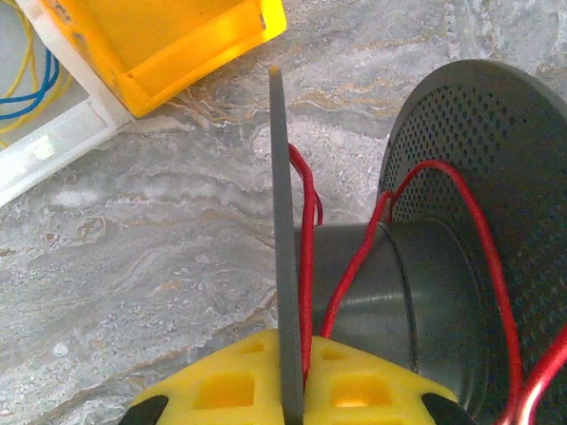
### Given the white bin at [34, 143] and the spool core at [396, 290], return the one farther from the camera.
the white bin

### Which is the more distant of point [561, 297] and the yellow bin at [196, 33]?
the yellow bin at [196, 33]

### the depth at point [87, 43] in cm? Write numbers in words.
twenty centimetres

